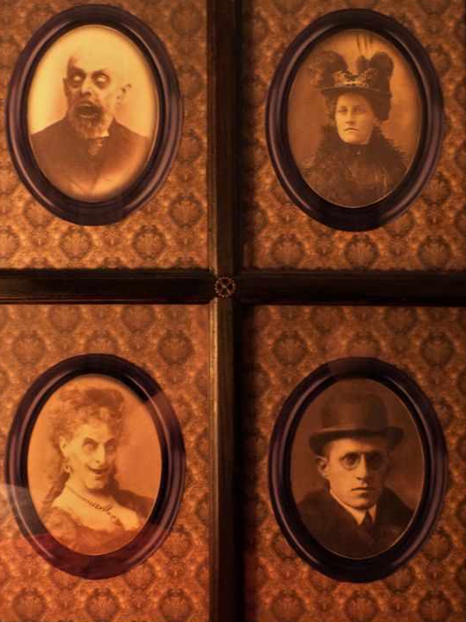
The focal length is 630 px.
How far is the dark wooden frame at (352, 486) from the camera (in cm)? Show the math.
Edges: (356, 356), (356, 582)
True size ≈ 20.7 cm
Size in the image = 582 - 356 = 226 px
Depth = focal length × true size / size in the image = 630 × 20.7 / 226 = 57.7 cm
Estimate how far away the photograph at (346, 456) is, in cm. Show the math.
Edges: (357, 357), (357, 583)
True size ≈ 20.7 cm
Size in the image = 583 - 357 = 226 px
Depth = focal length × true size / size in the image = 630 × 20.7 / 226 = 57.7 cm
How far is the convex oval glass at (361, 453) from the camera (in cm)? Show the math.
Edges: (357, 357), (357, 582)
True size ≈ 20.6 cm
Size in the image = 582 - 357 = 225 px
Depth = focal length × true size / size in the image = 630 × 20.6 / 225 = 57.7 cm
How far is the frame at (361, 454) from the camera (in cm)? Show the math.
Edges: (357, 358), (357, 582)
True size ≈ 20.6 cm
Size in the image = 582 - 358 = 224 px
Depth = focal length × true size / size in the image = 630 × 20.6 / 224 = 57.9 cm
